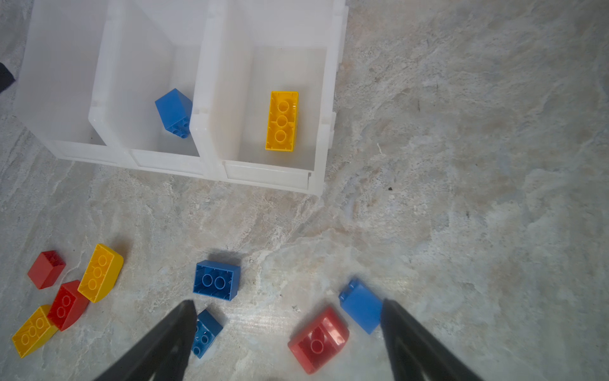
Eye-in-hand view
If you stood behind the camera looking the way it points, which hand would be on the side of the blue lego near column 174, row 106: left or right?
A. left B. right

A.

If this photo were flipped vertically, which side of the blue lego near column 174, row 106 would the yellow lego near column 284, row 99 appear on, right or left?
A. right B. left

A.

